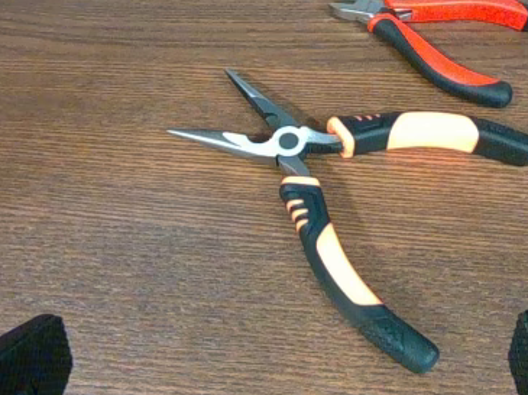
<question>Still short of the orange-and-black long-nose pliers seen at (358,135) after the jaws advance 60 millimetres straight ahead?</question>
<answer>Yes</answer>
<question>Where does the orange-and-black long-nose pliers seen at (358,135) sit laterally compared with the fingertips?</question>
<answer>Centering the tool tip on the orange-and-black long-nose pliers seen at (358,135) calls for a sideways translation of 29 millimetres right.</answer>
